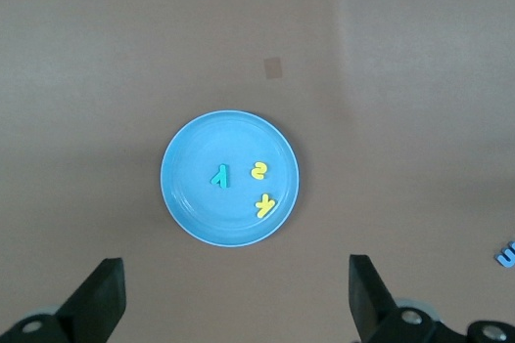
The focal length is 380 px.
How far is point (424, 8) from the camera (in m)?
0.533
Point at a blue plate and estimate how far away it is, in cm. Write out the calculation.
Pixel: (230, 201)
Edges: (161, 178), (298, 178)
Apparent size = 298 − 161 = 137 px
Actual size ≈ 19.7 cm
Depth = focal length × actual size / apparent size = 380 × 19.7 / 137 = 54.6 cm
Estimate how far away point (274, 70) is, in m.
0.549
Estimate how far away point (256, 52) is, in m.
0.548
